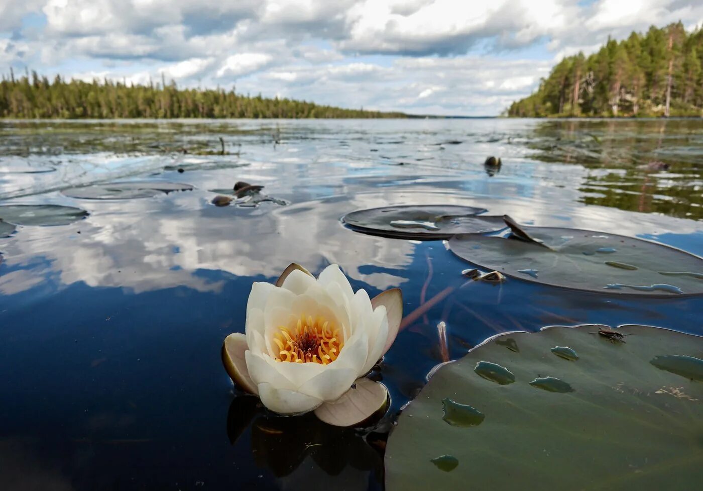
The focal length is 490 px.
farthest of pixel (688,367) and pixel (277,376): pixel (688,367)
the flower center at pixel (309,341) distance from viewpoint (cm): 26.4
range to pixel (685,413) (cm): 23.4
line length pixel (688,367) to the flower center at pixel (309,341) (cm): 21.0
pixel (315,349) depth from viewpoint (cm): 26.1
